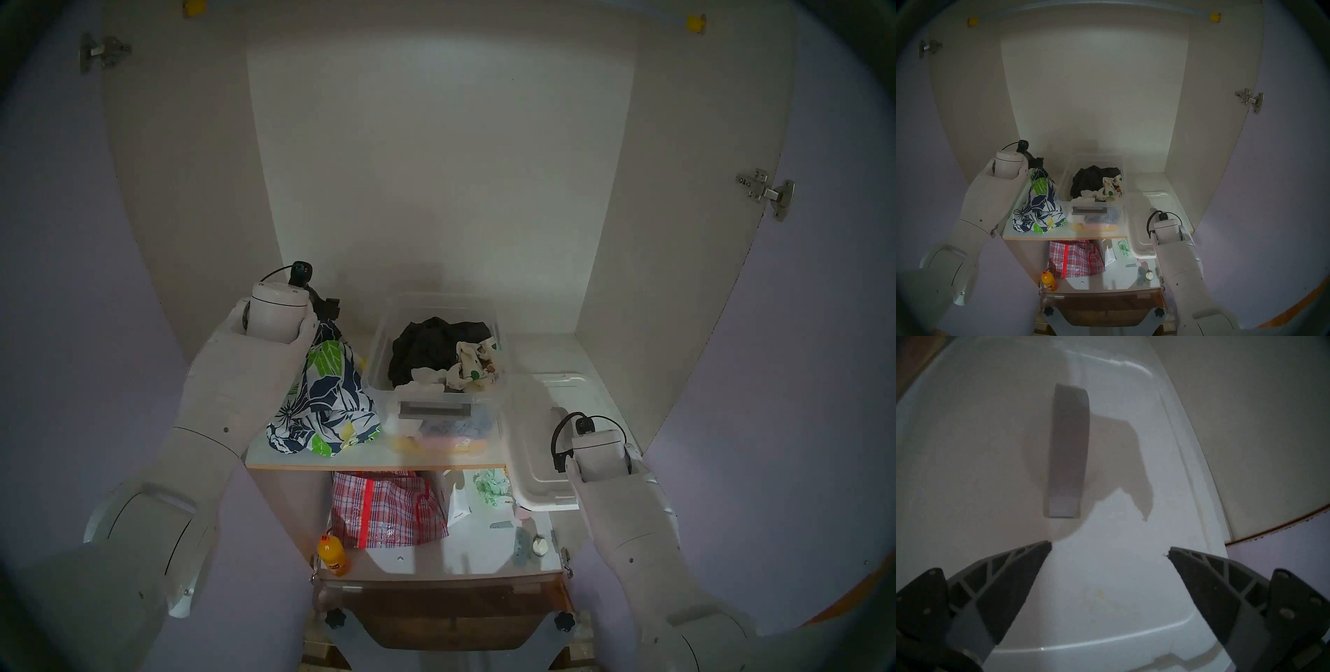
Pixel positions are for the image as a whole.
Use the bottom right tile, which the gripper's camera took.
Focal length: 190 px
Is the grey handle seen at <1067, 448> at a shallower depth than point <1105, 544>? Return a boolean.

True

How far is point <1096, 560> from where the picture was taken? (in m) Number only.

0.132

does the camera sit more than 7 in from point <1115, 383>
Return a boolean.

True

